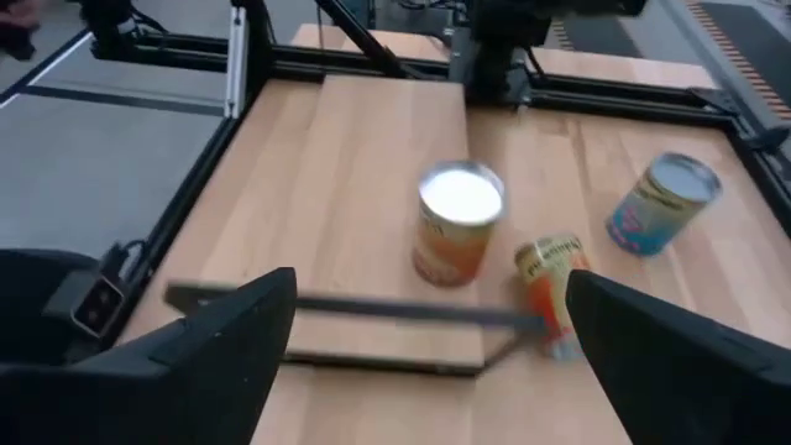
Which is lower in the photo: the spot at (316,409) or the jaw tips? the spot at (316,409)
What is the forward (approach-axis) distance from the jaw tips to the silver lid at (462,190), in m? 0.204 m
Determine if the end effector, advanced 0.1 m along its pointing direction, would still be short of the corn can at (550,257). yes
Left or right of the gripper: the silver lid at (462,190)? right
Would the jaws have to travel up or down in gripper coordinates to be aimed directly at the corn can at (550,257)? down
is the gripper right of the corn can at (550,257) no
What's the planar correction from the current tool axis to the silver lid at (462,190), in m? right: 0.041 m, down: 0.033 m
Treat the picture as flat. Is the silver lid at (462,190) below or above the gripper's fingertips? above
